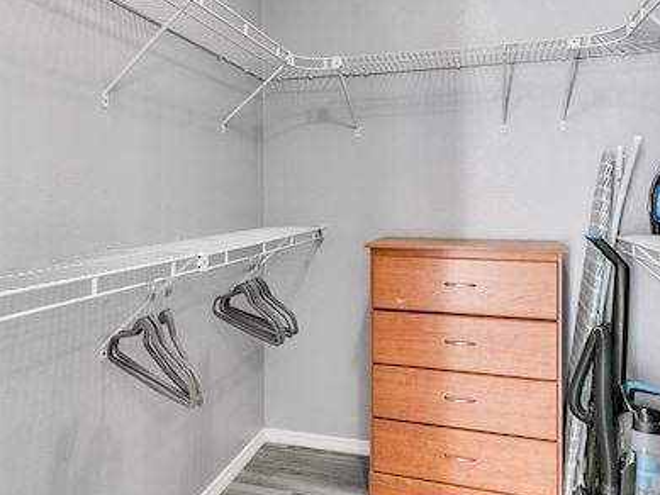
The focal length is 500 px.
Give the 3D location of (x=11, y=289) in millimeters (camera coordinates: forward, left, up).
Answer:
(893, 561, -69)

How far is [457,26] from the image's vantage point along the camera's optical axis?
2199mm

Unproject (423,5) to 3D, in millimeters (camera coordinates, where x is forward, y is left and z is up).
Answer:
(2234, -439, 1136)

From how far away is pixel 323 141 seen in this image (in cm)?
244

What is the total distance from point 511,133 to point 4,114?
1.90 m

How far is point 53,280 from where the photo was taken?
3.27ft

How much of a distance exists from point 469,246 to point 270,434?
1.43 metres

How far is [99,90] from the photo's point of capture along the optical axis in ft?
4.61

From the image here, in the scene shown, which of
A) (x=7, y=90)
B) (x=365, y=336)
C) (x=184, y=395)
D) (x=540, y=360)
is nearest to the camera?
(x=7, y=90)

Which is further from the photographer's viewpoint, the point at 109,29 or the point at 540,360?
the point at 540,360

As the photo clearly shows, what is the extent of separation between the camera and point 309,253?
2507 millimetres

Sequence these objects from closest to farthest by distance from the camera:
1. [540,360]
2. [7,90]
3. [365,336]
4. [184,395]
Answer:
[7,90]
[184,395]
[540,360]
[365,336]

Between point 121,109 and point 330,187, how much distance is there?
3.80 feet

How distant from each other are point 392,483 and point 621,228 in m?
1.41

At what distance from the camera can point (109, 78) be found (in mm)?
1442

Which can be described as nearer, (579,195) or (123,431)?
(123,431)

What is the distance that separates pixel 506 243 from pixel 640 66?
3.03 feet

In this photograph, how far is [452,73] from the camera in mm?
2236

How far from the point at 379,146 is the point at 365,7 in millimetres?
681

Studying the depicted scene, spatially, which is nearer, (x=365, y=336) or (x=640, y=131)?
(x=640, y=131)

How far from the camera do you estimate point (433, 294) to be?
198cm

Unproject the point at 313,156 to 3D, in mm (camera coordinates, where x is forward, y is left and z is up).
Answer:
(2461, 83, 460)

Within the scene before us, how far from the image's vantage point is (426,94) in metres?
2.28
